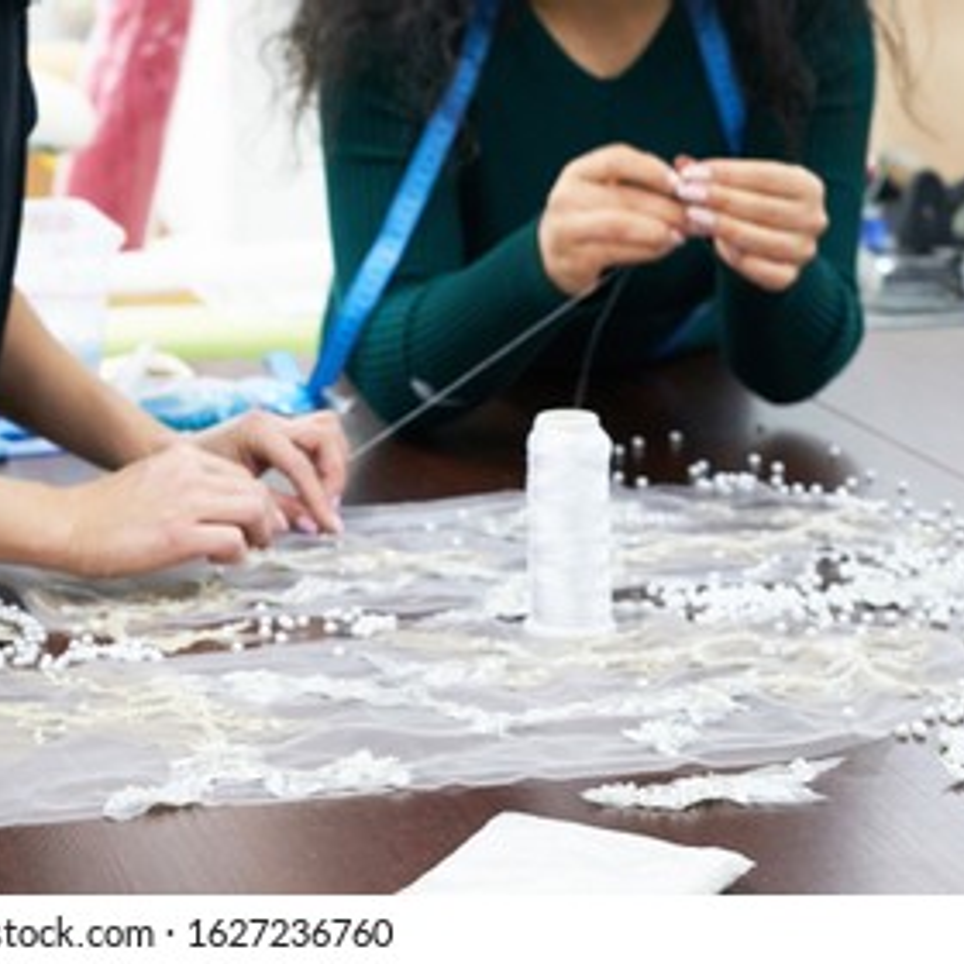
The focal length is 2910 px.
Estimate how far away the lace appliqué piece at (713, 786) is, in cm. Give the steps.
Opposite edges: (581, 792), (842, 762)
Physical size: about 13.3 cm
Size in the image = sqrt((842 - 581)^2 + (792 - 762)^2) = 263 px
Depth = focal length * physical size / size in the image = 2910 * 13.3 / 263 = 147.2 cm
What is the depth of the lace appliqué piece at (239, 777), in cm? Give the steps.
Opposite edges: (103, 802), (415, 771)
Physical size: about 16.2 cm
Size in the image = sqrt((415 - 103)^2 + (802 - 771)^2) = 314 px
Depth = focal length * physical size / size in the image = 2910 * 16.2 / 314 = 150.1 cm
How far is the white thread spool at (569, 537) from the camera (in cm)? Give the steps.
Opposite edges: (568, 409), (571, 637)
Physical size: about 14.0 cm
Size in the image = sqrt((571 - 568)^2 + (637 - 409)^2) = 228 px
Depth = focal length * physical size / size in the image = 2910 * 14.0 / 228 = 178.7 cm
